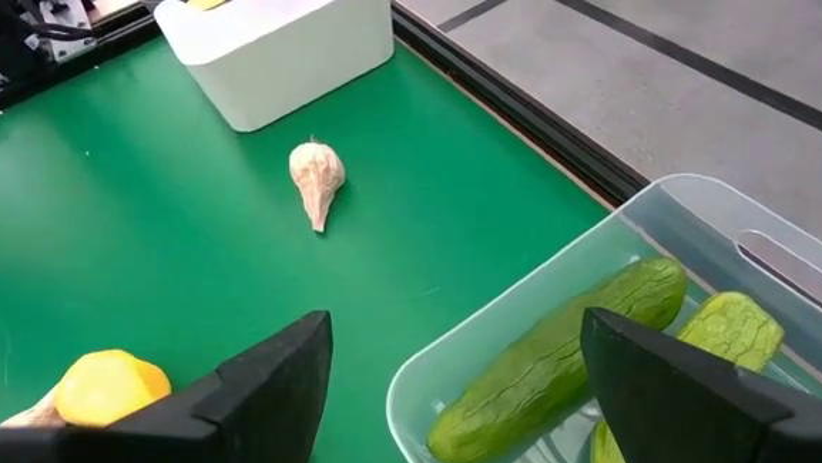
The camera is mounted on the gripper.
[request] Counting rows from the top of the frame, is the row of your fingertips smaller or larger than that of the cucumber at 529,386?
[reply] Smaller.
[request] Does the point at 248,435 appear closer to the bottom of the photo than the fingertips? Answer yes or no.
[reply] Yes.
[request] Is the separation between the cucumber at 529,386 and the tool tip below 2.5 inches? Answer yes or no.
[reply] No.
